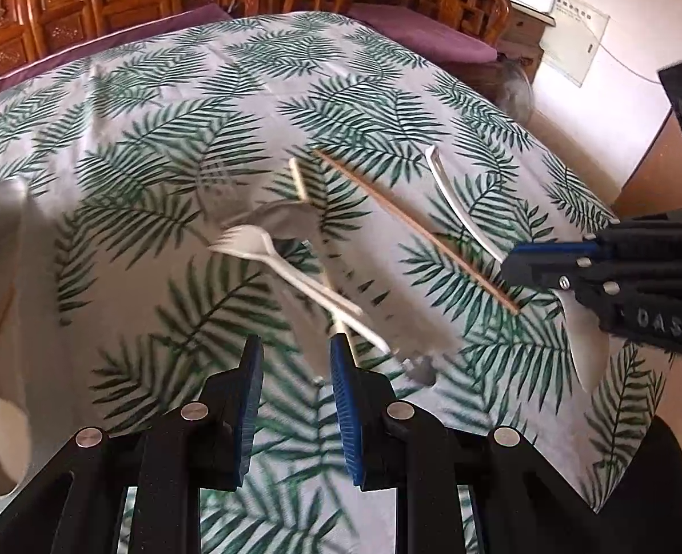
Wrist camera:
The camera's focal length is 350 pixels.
- point (x=546, y=333) depth: 22 centimetres.
- point (x=376, y=243)/point (x=51, y=319) farther from lens: Point (x=376, y=243).
- point (x=446, y=356) to point (x=51, y=319) straight line: 24 centimetres.
- point (x=178, y=452) distance from viewpoint: 6 centimetres.
- estimated depth of point (x=446, y=356): 20 centimetres.
